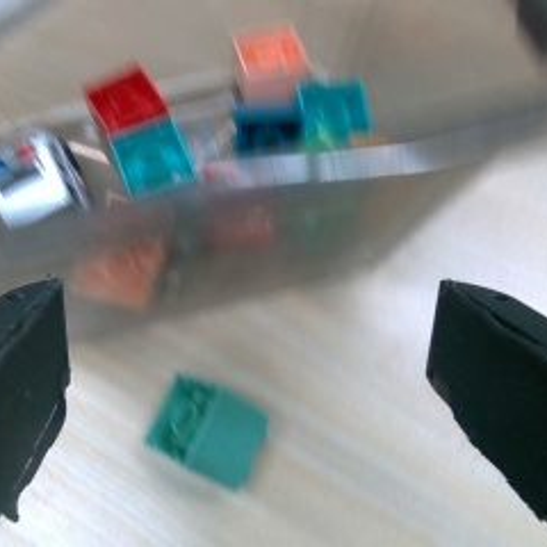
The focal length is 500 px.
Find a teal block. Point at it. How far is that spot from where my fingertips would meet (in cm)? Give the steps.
Where the fingertips would meet: at (243, 311), depth ≈ 11.2 cm
Teal block: at (210, 427), depth ≈ 17.8 cm
Forward = object depth - fingertip depth = 17.8 - 11.2 = 6.6 cm
Right of the fingertips ≈ -0.6 cm
Down from the fingertips ≈ 4.7 cm
Distance = √(forward² + right² + down²) = √(6.6² + (-0.6)² + 4.7²) = 8.1 cm
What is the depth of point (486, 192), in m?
0.24
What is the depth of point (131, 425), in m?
0.21
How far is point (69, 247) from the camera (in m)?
0.10
